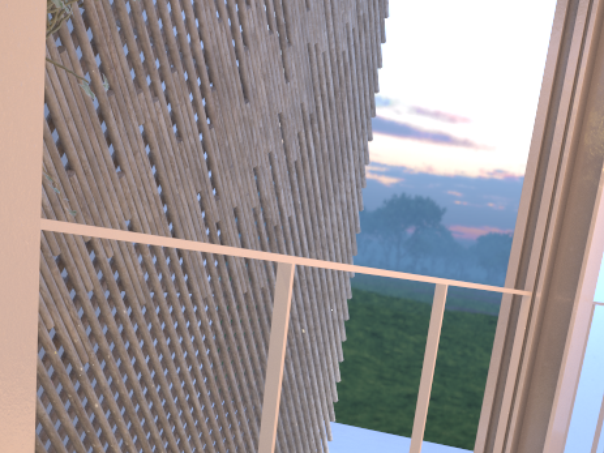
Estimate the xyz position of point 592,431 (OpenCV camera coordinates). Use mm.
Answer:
(2688, 1722, 10093)

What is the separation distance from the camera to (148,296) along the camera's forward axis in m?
4.02

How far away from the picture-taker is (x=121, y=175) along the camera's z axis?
3808 millimetres

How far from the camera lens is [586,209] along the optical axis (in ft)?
7.72

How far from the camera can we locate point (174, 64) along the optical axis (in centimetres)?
414

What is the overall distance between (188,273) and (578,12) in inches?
90.4

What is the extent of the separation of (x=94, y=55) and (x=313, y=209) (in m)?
2.06

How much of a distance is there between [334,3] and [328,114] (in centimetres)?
43

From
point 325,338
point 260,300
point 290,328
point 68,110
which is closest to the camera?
point 68,110

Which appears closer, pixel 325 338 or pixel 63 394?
pixel 63 394

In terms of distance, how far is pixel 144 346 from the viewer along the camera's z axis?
4174 mm

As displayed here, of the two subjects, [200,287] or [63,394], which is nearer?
[63,394]

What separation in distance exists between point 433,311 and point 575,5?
81 centimetres

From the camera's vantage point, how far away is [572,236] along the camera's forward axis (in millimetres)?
2362

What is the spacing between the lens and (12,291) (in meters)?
0.71

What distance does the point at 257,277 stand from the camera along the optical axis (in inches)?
198

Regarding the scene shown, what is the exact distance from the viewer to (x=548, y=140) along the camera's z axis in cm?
235

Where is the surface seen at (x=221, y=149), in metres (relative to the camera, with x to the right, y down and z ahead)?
(-0.30, -0.25, 4.53)

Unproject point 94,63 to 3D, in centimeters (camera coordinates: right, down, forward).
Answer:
(-59, -41, 361)

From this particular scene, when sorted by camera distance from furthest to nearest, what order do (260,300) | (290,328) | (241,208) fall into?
(290,328) → (260,300) → (241,208)

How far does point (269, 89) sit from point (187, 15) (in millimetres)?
778

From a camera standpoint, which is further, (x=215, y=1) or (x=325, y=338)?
(x=325, y=338)

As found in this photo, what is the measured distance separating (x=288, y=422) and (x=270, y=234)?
99cm
